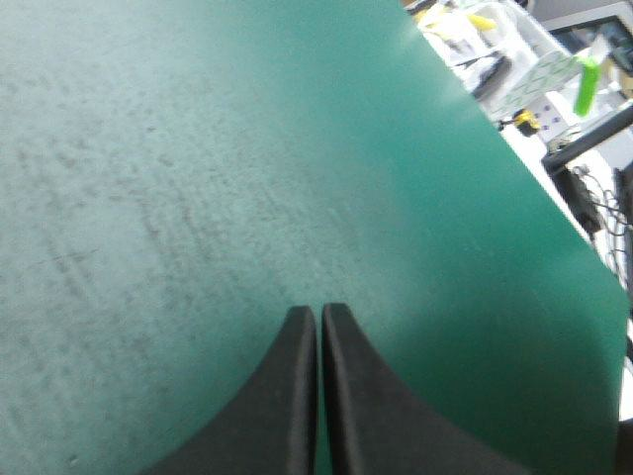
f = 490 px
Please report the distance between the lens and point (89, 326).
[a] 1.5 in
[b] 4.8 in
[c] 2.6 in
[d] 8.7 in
d
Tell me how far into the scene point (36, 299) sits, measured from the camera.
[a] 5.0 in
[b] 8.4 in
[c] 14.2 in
b
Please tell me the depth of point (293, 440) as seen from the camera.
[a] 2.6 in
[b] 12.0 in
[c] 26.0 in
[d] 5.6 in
a
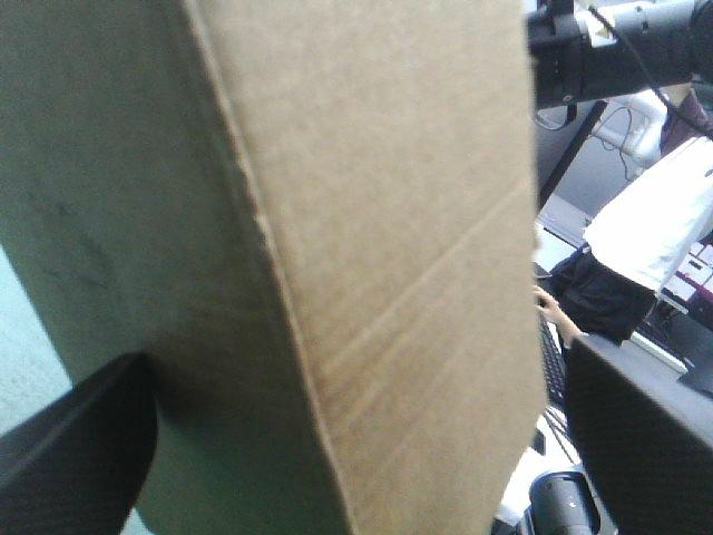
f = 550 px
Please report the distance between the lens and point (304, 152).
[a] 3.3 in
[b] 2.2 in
a
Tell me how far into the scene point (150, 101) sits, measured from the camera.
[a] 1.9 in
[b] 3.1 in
b
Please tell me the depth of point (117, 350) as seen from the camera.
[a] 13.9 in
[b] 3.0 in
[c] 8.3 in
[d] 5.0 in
d
